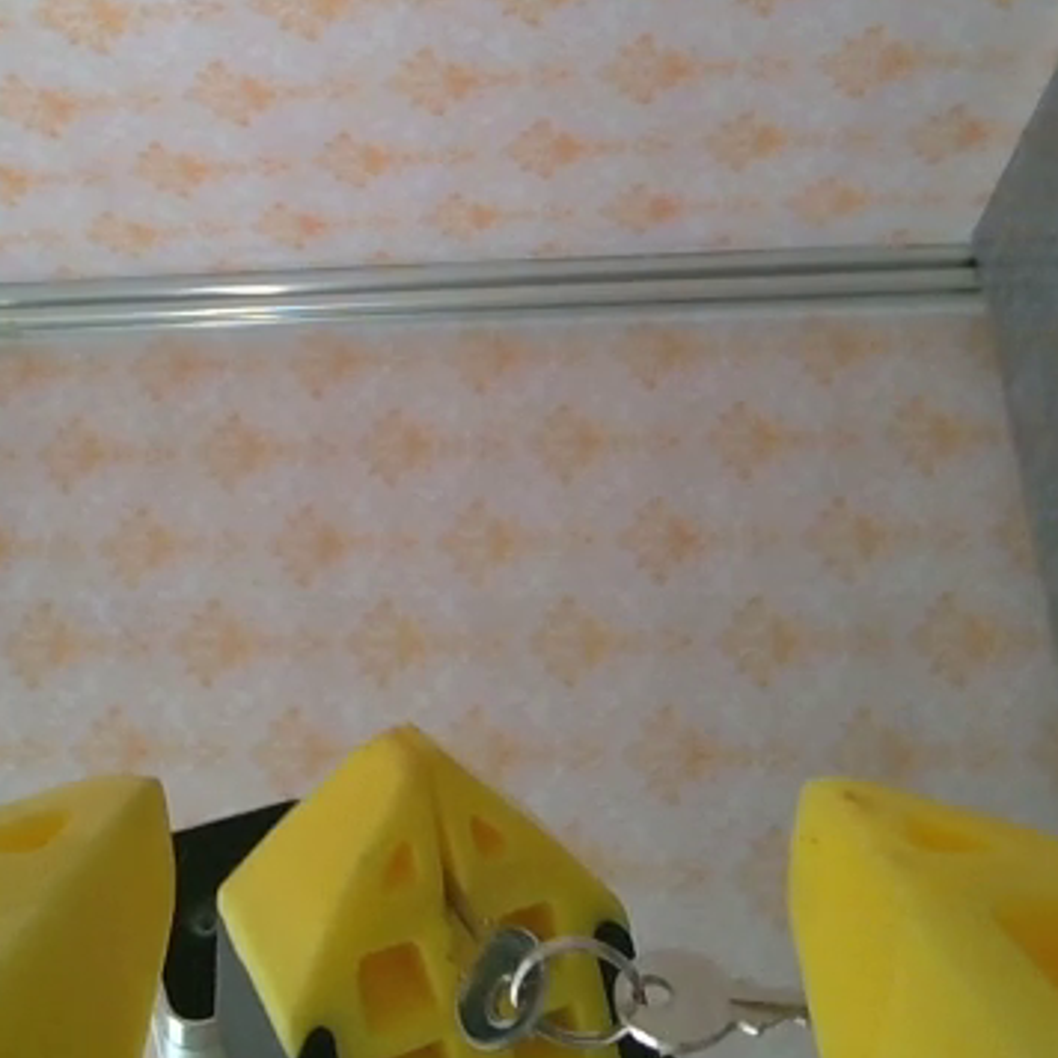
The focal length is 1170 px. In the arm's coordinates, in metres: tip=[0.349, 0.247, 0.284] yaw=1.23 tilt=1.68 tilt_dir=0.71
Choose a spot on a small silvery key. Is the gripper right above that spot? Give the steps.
Small silvery key: at (687, 1005)
Spot straight below the gripper: right of the picture
Offset right in the picture: about 0.048 m (measured parallel to the ground, though from here the point appears left of the landing spot)
Offset up in the picture: about 0.034 m
Picture right, in the arm's axes = (cos(yaw), sin(yaw)) = (cos(1.23), sin(1.23)) = (0.334, 0.942)
Picture up, in the arm's axes = (-sin(yaw), cos(yaw)) = (-0.942, 0.334)
Move = offset right * picture right + offset up * picture up = 0.048 * (0.334, 0.942) + 0.034 * (-0.942, 0.334) = (-0.016, 0.057) m
Goal = tip + move = (0.349, 0.247) + (-0.016, 0.057) = (0.333, 0.304) m
Length of the move = sqrt((-0.016)^2 + 0.057^2) = 0.059 m
Lined up (within 0.02 m)? 0.059 >= 0.02, so no
